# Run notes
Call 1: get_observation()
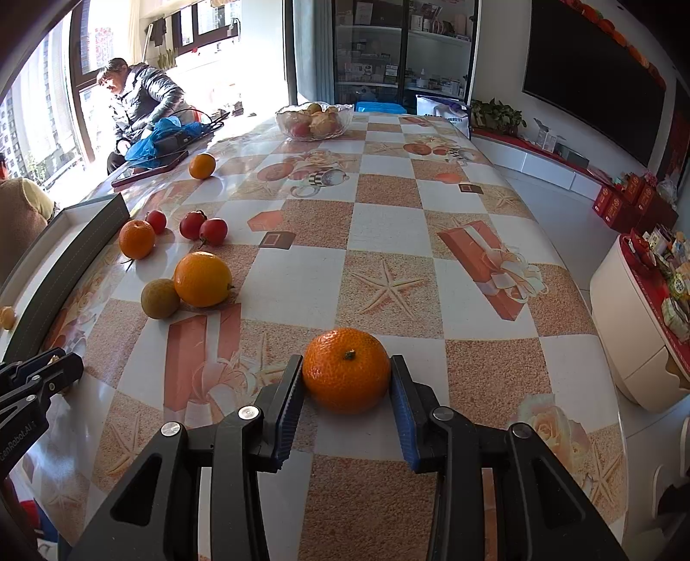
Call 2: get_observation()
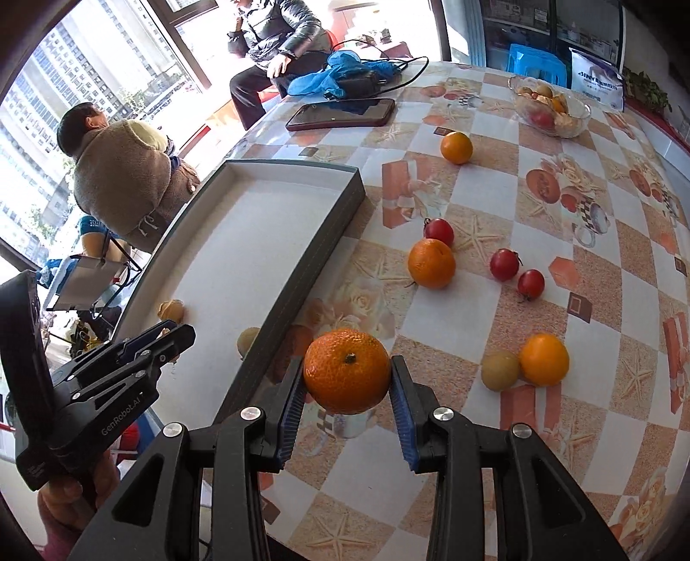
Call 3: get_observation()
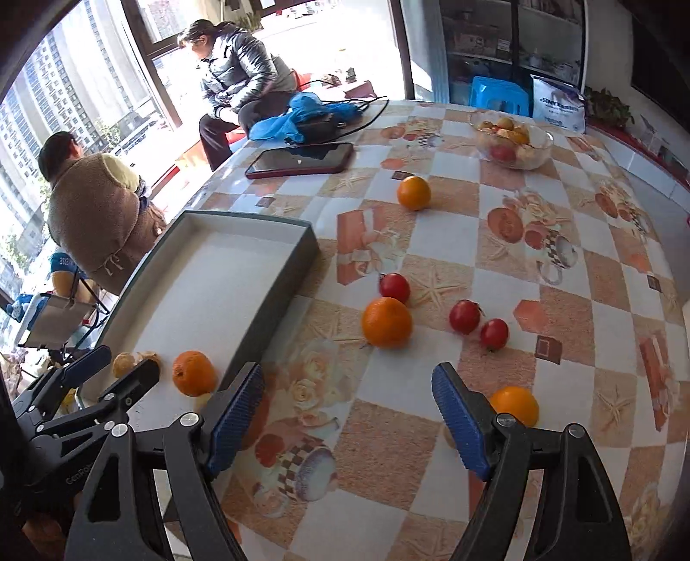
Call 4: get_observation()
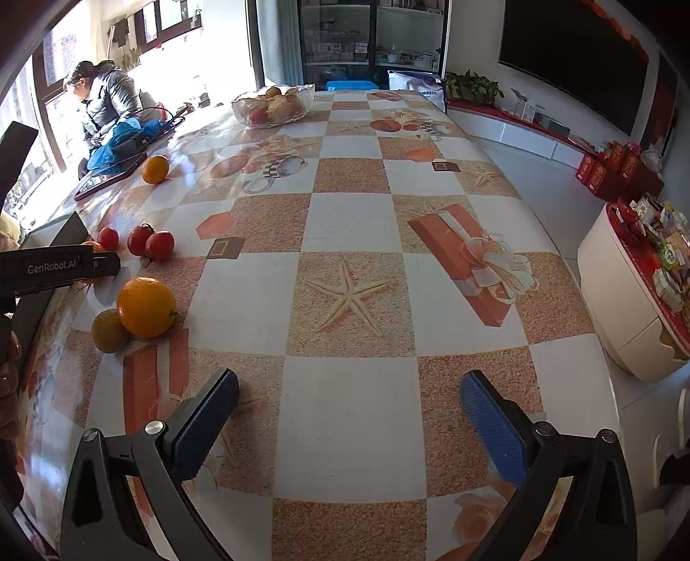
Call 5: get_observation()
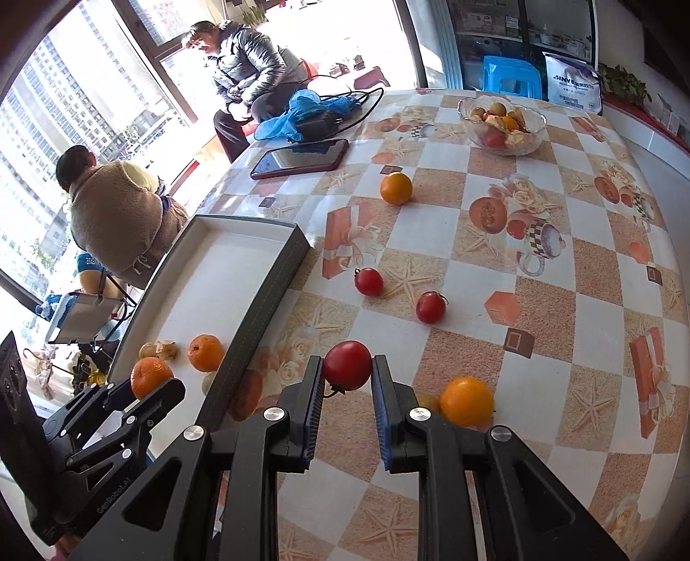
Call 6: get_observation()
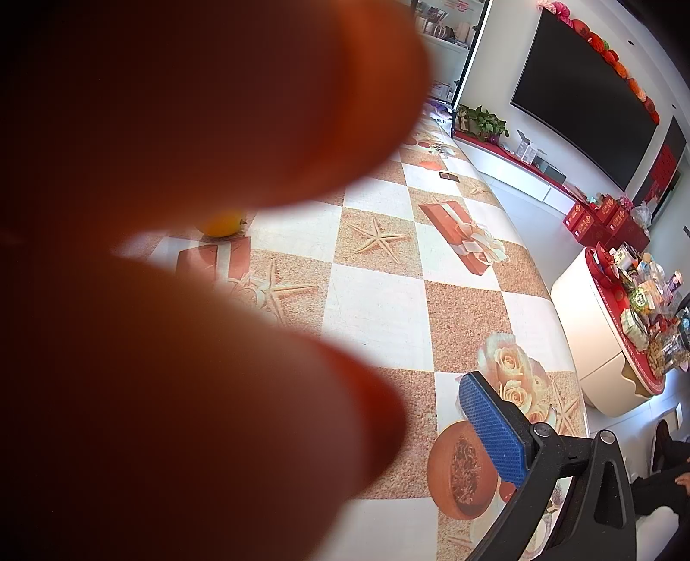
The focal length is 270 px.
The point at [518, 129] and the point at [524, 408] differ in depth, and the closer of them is the point at [524, 408].
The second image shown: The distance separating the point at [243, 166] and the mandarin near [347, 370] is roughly 30.7cm.
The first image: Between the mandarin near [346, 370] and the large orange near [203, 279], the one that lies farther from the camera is the large orange.
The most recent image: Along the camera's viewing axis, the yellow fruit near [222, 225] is 15.2cm out.
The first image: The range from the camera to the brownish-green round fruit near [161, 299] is 13.1cm.
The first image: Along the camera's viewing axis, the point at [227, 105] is 94.1cm out.
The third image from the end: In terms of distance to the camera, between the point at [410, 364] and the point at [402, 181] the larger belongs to the point at [402, 181].
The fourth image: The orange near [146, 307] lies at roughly 10.6cm from the camera.
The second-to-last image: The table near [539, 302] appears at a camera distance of 18.0cm.
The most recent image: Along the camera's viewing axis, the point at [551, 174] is 164.5cm out.
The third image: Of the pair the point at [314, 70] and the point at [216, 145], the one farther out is the point at [216, 145].
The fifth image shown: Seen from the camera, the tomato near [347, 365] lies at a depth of 10.7cm.
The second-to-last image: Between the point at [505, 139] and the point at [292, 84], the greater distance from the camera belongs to the point at [292, 84].
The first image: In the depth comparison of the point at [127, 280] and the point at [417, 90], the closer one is the point at [127, 280].
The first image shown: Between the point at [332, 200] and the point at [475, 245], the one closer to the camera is the point at [475, 245].
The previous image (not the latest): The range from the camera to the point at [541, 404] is 14.6cm.
